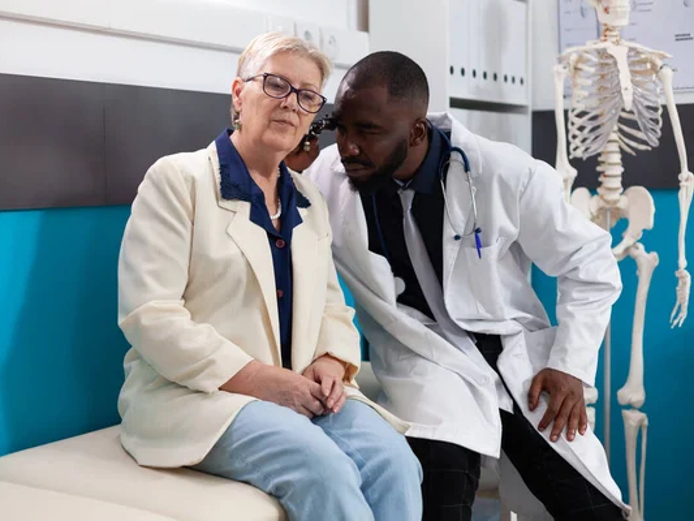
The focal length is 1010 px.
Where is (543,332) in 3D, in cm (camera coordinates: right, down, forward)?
(46, 17, 239)

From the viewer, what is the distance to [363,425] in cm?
191

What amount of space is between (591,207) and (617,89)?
0.37 meters

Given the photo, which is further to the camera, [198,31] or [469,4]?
[469,4]

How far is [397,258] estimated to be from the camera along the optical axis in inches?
92.5

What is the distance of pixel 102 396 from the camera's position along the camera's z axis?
222 cm

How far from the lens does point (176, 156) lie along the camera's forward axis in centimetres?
196

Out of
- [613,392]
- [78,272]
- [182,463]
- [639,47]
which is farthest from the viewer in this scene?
[613,392]

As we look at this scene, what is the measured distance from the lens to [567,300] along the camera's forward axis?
238 centimetres

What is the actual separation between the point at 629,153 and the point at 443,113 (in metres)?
1.39

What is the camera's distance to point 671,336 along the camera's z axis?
3.57 m

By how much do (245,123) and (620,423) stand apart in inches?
90.1

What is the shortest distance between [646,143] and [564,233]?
1410 mm

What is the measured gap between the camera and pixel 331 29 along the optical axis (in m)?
2.92

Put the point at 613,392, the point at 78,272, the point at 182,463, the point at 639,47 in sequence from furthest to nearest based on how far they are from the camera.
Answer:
1. the point at 613,392
2. the point at 639,47
3. the point at 78,272
4. the point at 182,463

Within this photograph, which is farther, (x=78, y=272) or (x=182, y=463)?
(x=78, y=272)

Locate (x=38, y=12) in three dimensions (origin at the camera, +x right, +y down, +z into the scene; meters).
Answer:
(-0.62, -0.50, 2.02)

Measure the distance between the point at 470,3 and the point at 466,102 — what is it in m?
0.37

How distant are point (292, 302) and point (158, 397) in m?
0.33

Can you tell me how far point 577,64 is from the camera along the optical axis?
3.13 meters

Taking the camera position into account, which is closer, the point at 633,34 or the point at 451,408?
the point at 451,408

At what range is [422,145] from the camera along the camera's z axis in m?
2.33

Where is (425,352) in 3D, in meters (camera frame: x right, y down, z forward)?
(0.18, 0.21, 2.27)
